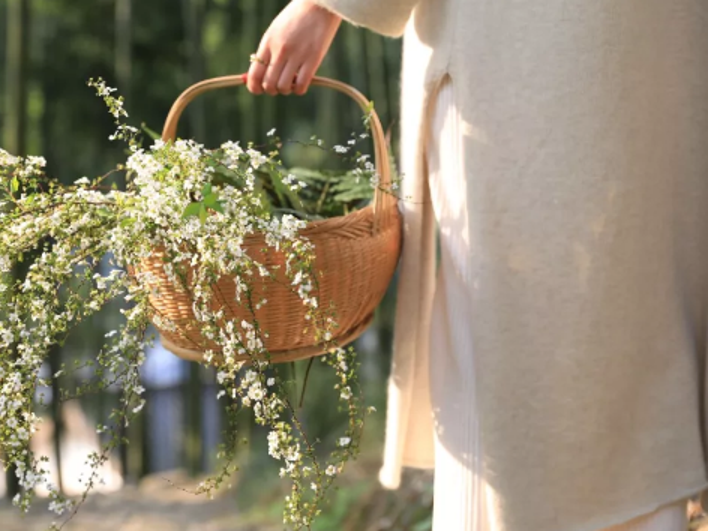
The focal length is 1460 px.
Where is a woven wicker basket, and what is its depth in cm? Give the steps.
Position in the image: (336, 264)
Edge pixels: (183, 357), (390, 180)
Span in pixels = sqrt((390 - 183)^2 + (357 - 180)^2) = 272 px
Real span ≈ 29.5 cm
Depth = focal length * real span / span in pixels = 1460 * 29.5 / 272 = 158.3 cm
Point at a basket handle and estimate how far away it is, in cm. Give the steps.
Position in the image: (317, 81)
Edge pixels: (185, 90), (386, 153)
Span in pixels = sqrt((386 - 185)^2 + (153 - 90)^2) = 211 px
Real span ≈ 23.8 cm
Depth = focal length * real span / span in pixels = 1460 * 23.8 / 211 = 164.7 cm
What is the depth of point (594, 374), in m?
1.485
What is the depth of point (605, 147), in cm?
147.1
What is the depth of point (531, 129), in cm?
148.9
